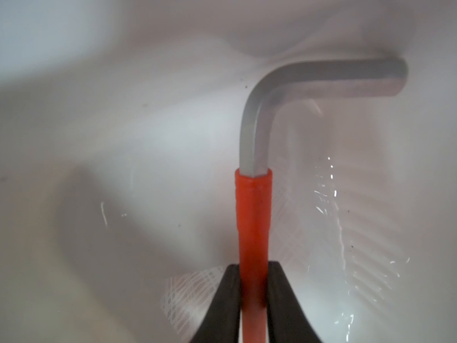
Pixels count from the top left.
Q1. Please say distance from gripper finger tip until the hex key seen at (254, 213). Report lengths in millimetres. Leave out the unit.
A1. 42

